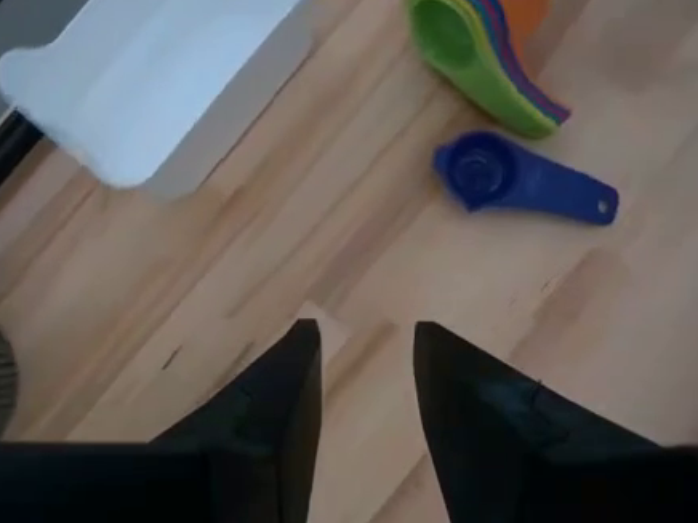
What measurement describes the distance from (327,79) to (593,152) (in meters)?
0.205

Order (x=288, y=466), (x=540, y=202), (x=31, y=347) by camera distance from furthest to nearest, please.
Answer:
(x=31, y=347), (x=540, y=202), (x=288, y=466)

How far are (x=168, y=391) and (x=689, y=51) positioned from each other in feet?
1.506

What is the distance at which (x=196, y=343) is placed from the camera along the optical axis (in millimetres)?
385

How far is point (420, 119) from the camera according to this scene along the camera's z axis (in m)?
0.393

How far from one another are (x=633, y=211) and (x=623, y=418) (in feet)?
0.475

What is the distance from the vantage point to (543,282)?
1.231ft

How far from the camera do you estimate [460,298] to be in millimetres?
377

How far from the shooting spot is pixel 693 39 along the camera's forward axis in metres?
0.387

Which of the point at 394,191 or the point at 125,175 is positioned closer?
the point at 125,175

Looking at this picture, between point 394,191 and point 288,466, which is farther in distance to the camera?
point 394,191

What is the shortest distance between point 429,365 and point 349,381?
0.290 meters

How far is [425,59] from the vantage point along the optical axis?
392mm

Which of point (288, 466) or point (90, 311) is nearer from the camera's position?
point (288, 466)

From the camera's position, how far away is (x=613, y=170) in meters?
0.381

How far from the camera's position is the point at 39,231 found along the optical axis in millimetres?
402

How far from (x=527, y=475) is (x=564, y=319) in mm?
337

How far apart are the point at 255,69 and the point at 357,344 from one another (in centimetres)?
20.3

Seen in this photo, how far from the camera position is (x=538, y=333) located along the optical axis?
371 mm

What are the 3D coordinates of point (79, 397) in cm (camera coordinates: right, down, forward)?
(-20.6, 10.4, 38.5)

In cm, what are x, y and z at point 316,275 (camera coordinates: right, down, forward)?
(-2.5, 1.1, 38.5)

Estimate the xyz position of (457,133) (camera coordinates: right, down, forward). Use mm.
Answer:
(80, -96, 390)

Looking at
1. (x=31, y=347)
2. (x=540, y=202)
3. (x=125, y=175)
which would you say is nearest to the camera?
(x=125, y=175)
